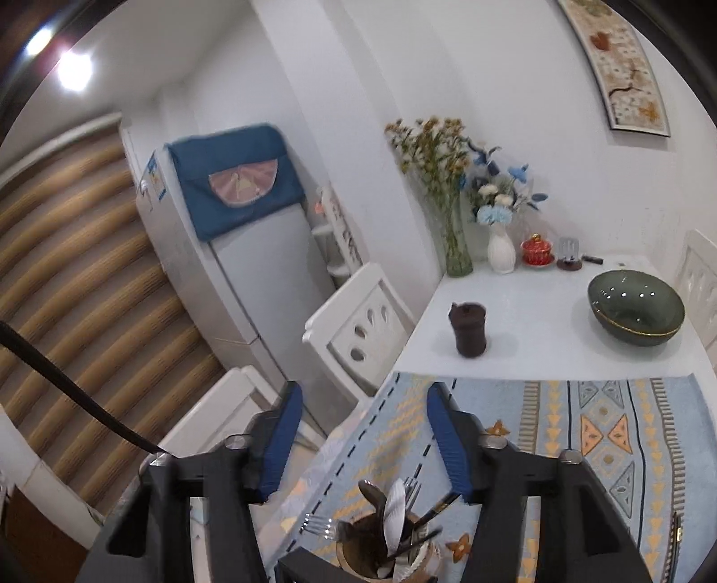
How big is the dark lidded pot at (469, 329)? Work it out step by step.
True span ~ 11.7 cm
Edges: (466, 302), (467, 358)
Span in pixels = sqrt((467 - 466)**2 + (358 - 302)**2) = 56 px
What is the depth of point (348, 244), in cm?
92.0
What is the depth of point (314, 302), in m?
1.185
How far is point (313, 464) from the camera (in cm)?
44.6
